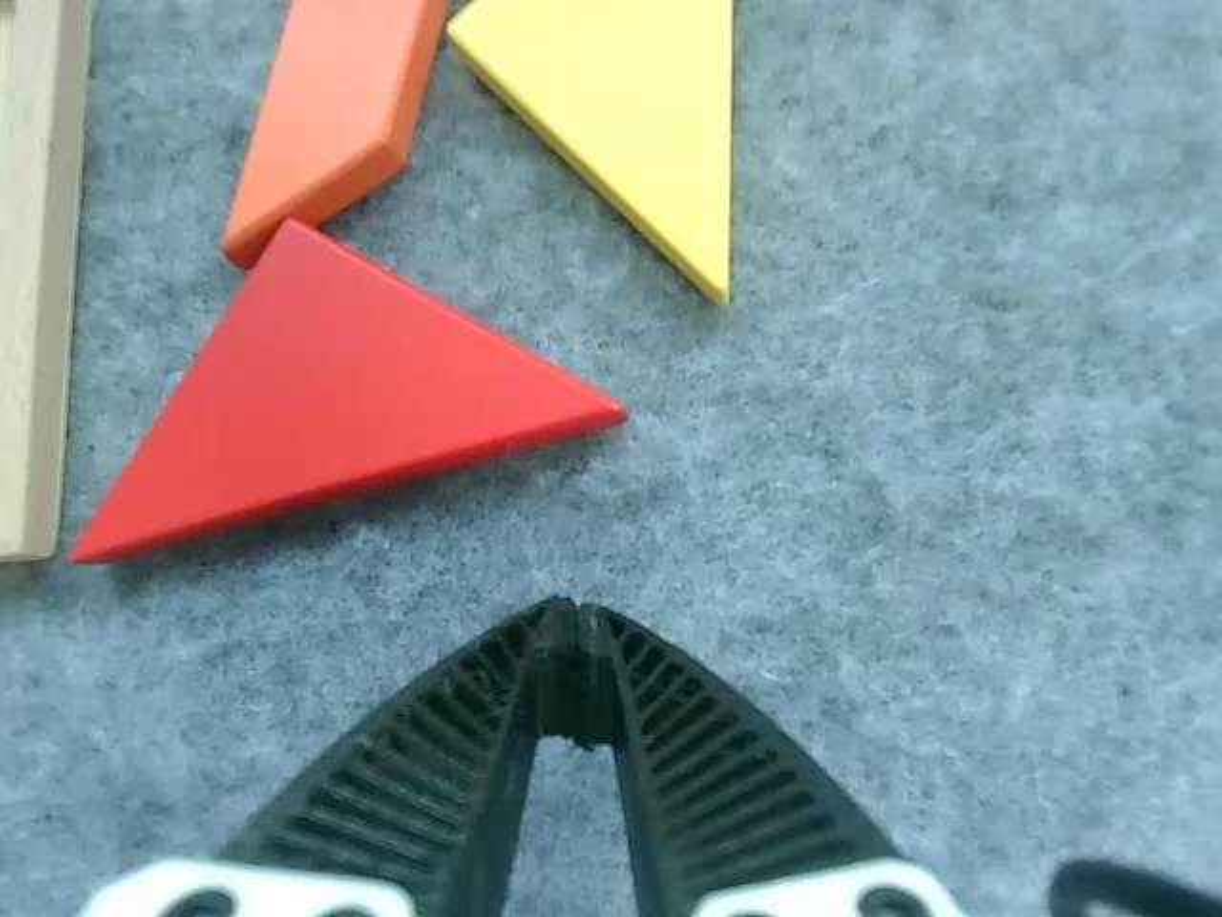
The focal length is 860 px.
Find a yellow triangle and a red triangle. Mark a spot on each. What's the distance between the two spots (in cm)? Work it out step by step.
Yellow triangle: pixel (621, 81), depth ≈ 14.2 cm
Red triangle: pixel (337, 383), depth ≈ 13.9 cm
Offset across the image ≈ 6.8 cm
Depth offset = 14.2 − 13.9 = 0.3 cm
Distance = √(offset across the image² + depth offset²) = √(6.8² + 0.3²) = 6.8 cm
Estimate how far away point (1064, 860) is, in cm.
12.4
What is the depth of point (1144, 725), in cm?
12.6
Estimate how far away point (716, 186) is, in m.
0.14
